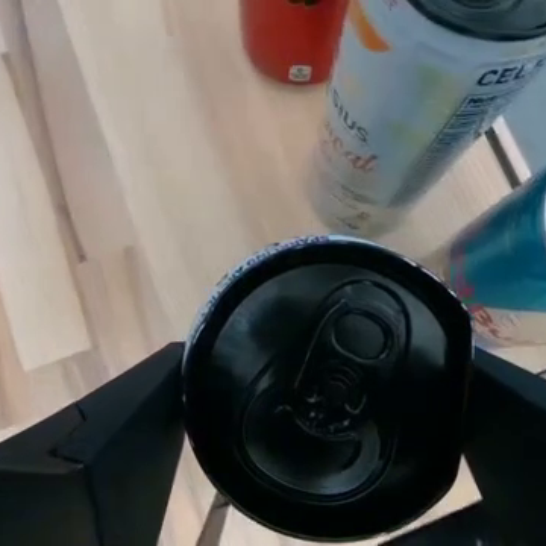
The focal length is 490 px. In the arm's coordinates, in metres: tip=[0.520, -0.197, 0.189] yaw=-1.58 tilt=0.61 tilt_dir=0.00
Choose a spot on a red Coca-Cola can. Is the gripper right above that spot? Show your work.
Red Coca-Cola can: at (291, 28)
Where the gripper would land: (323, 359)
Error right in the picture ≈ -0.003 m
Error up in the picture ≈ 0.154 m
Picture right, in the arm's axes = (cos(yaw), sin(yaw)) = (cos(-1.58), sin(-1.58)) = (-0.009, -1.000)
Picture up, in the arm's axes = (-sin(yaw), cos(yaw)) = (1.000, -0.009)
Move = error right × picture right + error up × picture up = -0.003 × (-0.009, -1.000) + 0.154 × (1.000, -0.009) = (0.154, 0.002) m
New position = tip + move = (0.520, -0.197) + (0.154, 0.002) = (0.674, -0.195) m
Distance to move = √(0.154² + 0.002²) = 0.154 m
Lined up (within 0.02 m)? 0.154 ≥ 0.02, so no
